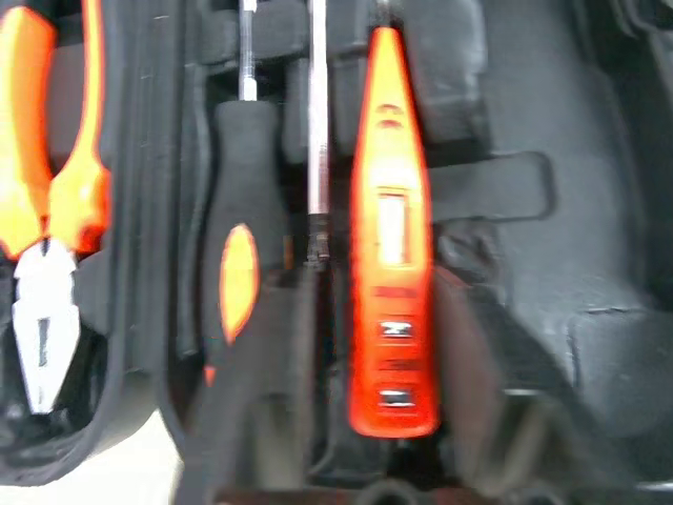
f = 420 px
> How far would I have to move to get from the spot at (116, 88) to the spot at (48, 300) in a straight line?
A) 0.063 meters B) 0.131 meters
A)
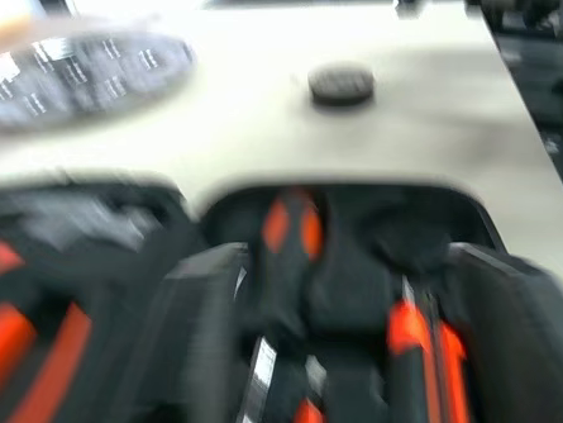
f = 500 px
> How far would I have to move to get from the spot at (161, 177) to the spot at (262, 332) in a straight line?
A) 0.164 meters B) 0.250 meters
A)
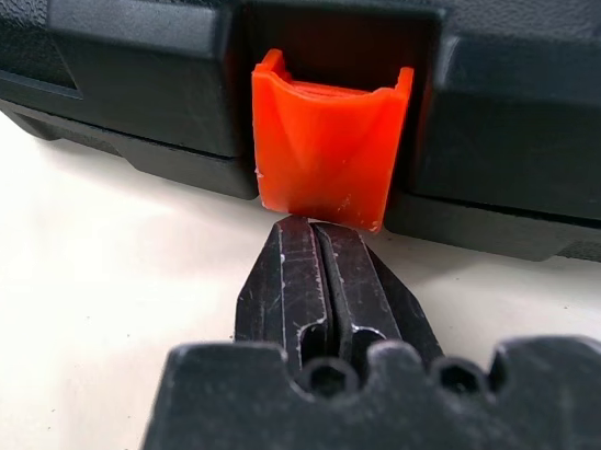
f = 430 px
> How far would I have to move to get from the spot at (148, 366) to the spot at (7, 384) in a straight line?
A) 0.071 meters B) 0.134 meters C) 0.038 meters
C)
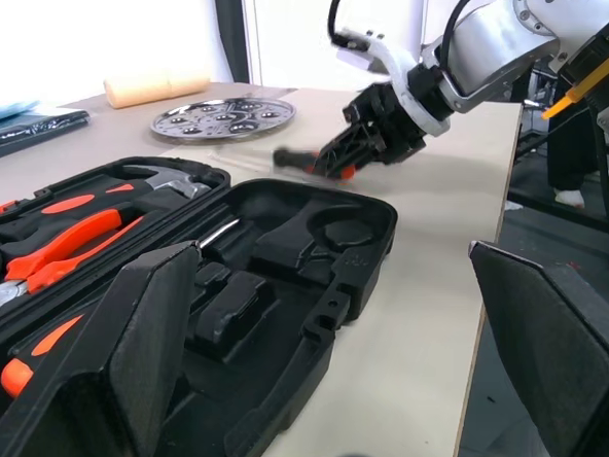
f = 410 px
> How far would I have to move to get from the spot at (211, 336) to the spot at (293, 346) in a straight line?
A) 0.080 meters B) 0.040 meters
B)
